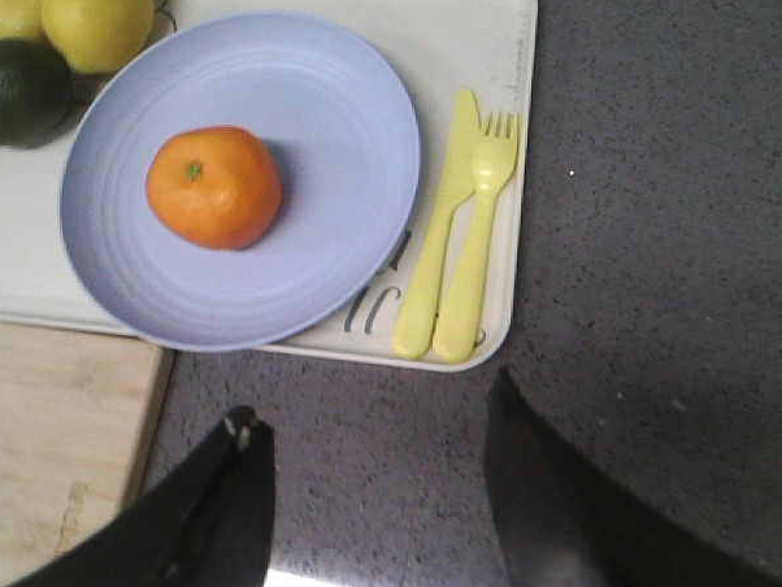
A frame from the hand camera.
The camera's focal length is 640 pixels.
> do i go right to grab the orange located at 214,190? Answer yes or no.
no
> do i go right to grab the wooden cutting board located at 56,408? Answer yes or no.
no
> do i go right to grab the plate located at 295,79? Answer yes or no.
no
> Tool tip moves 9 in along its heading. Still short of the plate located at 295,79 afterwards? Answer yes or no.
yes
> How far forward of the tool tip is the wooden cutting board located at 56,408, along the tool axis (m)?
About 0.220 m.
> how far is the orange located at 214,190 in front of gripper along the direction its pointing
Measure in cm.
About 23.3 cm.
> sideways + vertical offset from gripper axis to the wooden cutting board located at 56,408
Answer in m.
Left 0.180 m, down 0.132 m.
